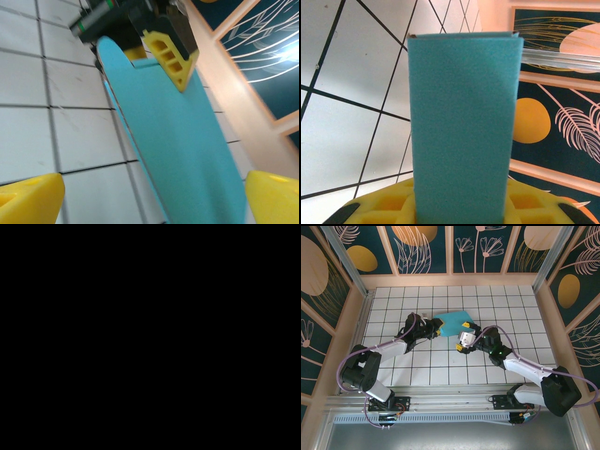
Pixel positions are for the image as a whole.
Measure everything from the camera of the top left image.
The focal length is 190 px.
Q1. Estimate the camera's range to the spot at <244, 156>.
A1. approx. 51.4 cm

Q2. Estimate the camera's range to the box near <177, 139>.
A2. approx. 14.1 cm

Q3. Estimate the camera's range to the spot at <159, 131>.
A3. approx. 12.9 cm

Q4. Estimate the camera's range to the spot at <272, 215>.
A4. approx. 7.3 cm

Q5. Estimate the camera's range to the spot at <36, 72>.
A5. approx. 28.5 cm

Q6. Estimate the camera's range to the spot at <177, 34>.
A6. approx. 13.4 cm

